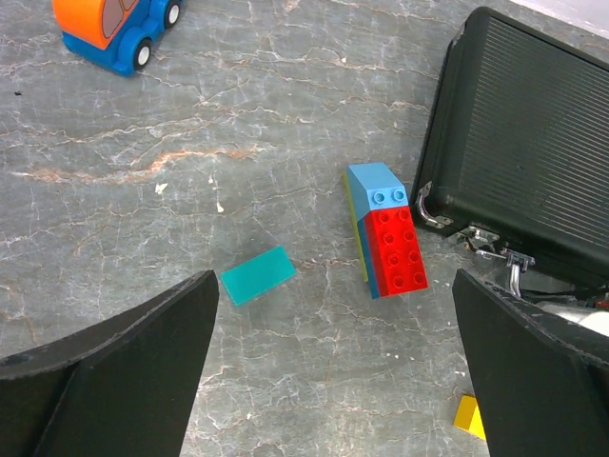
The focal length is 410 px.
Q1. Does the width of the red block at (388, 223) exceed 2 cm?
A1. Yes.

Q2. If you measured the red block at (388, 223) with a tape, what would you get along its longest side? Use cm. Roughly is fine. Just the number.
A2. 6

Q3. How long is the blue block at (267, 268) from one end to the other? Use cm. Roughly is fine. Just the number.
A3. 5

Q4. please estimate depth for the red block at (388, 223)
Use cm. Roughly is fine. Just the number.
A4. 31

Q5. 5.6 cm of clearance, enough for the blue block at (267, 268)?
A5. Yes.

